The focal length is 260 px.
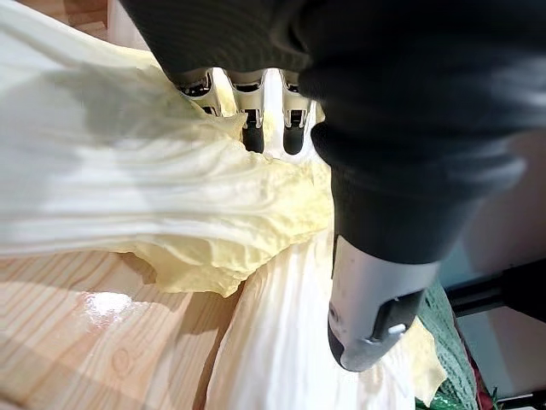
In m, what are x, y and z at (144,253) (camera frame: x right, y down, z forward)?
(-0.066, 0.020, 0.126)

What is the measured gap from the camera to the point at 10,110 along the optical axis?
0.096 metres

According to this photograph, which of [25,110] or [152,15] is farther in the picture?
[25,110]

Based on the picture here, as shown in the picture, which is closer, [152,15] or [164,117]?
[152,15]

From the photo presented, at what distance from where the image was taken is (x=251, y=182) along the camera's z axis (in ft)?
0.461

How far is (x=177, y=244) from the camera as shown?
0.124 meters

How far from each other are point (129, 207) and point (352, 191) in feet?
0.316

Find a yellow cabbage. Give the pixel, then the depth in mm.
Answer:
(128, 170), 113 mm

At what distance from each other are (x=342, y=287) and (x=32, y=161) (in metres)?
0.118

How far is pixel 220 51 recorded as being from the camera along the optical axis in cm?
7.4

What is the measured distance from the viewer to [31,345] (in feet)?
0.326

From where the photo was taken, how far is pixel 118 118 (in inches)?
4.53

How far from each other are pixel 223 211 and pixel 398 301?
89 millimetres

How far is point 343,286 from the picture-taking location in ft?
0.251

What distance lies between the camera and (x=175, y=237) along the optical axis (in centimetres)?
12.2

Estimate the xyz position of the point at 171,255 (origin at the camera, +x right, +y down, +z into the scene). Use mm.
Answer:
(-54, 21, 127)

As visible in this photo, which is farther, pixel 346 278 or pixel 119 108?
pixel 119 108

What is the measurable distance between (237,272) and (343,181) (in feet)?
0.315
